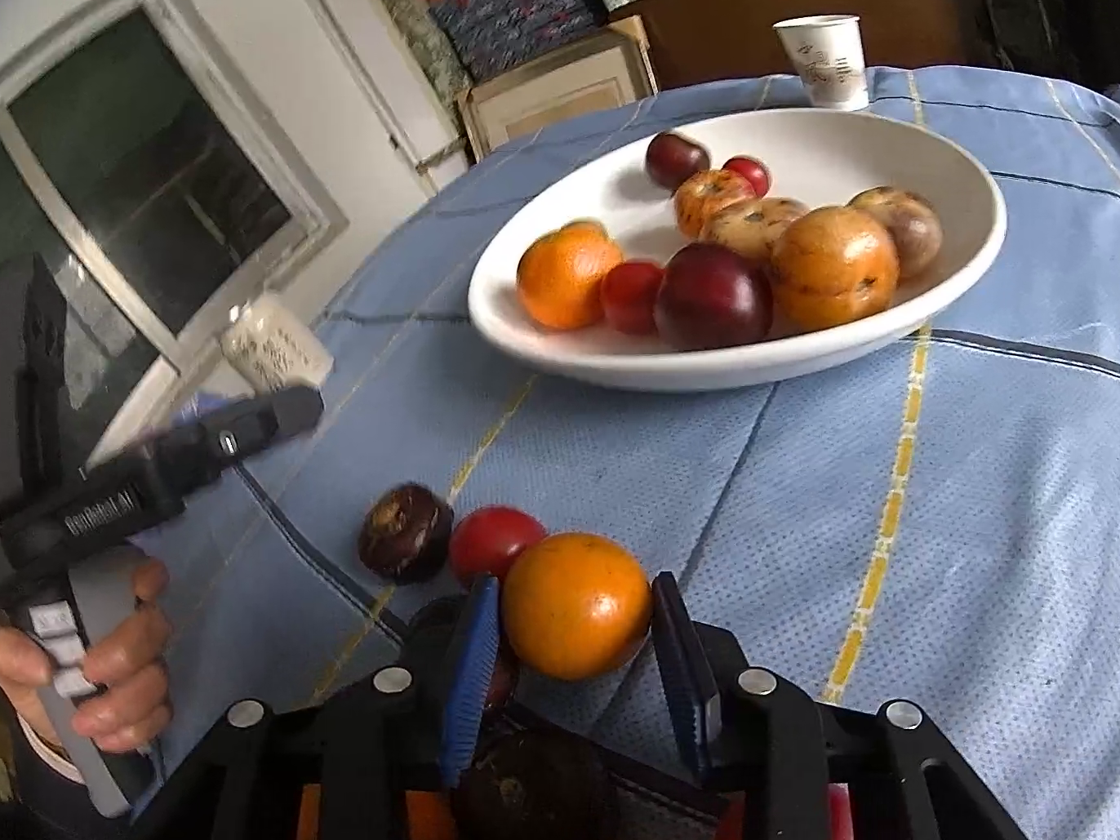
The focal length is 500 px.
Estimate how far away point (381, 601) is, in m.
0.185
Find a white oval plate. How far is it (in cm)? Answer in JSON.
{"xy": [973, 245], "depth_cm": 12.0}
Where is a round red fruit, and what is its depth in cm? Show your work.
Location: (494, 539)
Opposite edges: (455, 575), (521, 511)
Apparent size = √((521 − 455)² + (575 − 511)²) = 92 px
Actual size ≈ 2.8 cm
Distance from the camera = focal length × actual size ÷ apparent size = 500 × 2.8 ÷ 92 = 15.2 cm
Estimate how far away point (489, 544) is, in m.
0.142
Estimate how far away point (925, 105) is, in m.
0.261
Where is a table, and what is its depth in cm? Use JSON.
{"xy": [982, 524], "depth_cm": 10.4}
